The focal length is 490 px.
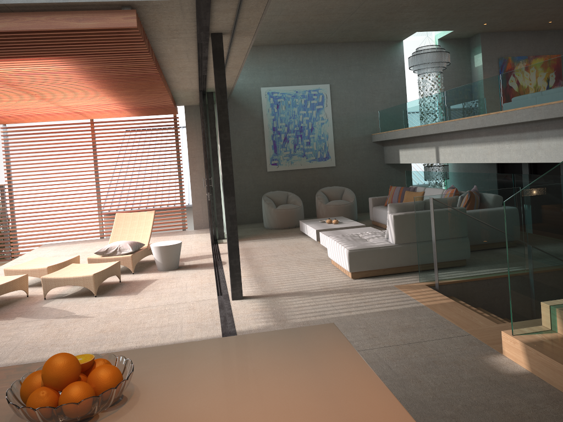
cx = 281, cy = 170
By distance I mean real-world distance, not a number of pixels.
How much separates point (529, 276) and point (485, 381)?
795 mm

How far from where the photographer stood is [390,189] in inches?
390

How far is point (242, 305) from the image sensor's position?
5.15 m

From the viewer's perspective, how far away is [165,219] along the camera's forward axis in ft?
37.9

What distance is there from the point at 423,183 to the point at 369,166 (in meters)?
1.48

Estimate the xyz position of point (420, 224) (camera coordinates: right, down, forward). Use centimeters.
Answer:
(158, 62, 553)

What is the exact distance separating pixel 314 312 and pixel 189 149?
7.52 meters

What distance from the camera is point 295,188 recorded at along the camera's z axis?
12.0 metres

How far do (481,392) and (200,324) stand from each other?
8.69 ft

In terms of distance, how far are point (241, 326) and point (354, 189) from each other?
812 centimetres

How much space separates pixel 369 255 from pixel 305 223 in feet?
11.6

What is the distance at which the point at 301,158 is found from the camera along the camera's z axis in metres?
12.0

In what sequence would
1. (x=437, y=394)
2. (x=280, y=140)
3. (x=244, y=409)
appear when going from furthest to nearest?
1. (x=280, y=140)
2. (x=437, y=394)
3. (x=244, y=409)

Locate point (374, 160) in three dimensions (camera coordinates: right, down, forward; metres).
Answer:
(2.35, -0.26, 12.32)

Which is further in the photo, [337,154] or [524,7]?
[337,154]

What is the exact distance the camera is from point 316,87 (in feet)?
39.5

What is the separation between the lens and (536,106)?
20.5 feet

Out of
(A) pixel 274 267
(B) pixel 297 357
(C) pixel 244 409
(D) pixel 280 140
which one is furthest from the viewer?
(D) pixel 280 140

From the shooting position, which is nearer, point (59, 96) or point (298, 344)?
point (298, 344)

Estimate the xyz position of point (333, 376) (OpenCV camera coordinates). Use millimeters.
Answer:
(147, 584, 1374)

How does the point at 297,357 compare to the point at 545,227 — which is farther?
the point at 545,227

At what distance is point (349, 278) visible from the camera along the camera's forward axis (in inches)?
234

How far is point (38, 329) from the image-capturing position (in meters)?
4.94
